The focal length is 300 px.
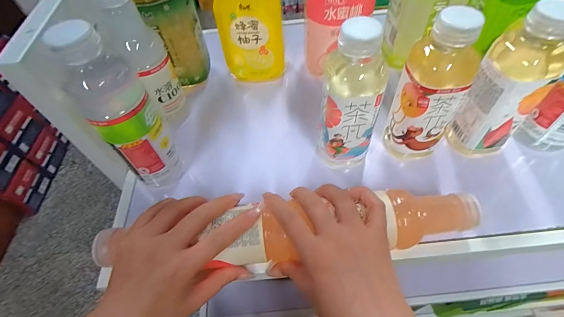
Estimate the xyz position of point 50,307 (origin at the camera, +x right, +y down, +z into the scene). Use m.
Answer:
(-1.098, 0.709, 1.409)

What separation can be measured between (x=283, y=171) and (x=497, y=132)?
266mm

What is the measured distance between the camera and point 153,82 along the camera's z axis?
39.6 centimetres

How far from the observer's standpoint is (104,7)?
357mm

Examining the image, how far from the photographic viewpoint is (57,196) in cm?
162.4

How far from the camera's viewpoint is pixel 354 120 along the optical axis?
32.8cm

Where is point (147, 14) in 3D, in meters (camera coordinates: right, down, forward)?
(-0.189, -0.202, 0.417)

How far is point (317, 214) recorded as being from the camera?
27.5 cm

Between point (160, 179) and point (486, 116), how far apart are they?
1.314 feet

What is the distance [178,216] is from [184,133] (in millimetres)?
198

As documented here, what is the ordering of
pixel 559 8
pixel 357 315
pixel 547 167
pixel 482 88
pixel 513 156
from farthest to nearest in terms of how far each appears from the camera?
pixel 547 167 → pixel 513 156 → pixel 482 88 → pixel 559 8 → pixel 357 315

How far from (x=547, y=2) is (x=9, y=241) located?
224.6cm

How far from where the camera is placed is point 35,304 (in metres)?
1.400

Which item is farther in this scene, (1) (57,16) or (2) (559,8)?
(1) (57,16)

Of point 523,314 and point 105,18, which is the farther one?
point 523,314

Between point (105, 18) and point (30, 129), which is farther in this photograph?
point (30, 129)

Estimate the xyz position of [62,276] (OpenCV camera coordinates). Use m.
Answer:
(-1.081, 0.579, 1.461)

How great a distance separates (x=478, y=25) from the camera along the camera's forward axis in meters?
0.269

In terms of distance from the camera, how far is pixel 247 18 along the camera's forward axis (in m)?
0.416

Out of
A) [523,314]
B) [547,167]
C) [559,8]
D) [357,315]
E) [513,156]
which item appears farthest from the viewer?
[523,314]

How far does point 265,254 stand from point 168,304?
9.8 cm

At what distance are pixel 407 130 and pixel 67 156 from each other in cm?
195.6

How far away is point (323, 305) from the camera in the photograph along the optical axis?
23.9 cm
